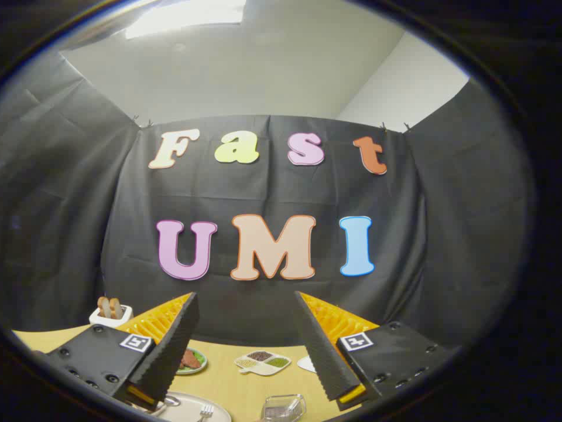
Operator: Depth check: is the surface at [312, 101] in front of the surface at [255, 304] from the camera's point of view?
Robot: nope
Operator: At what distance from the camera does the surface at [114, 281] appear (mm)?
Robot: 644 mm
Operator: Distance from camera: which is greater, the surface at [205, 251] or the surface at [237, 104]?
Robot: the surface at [237, 104]
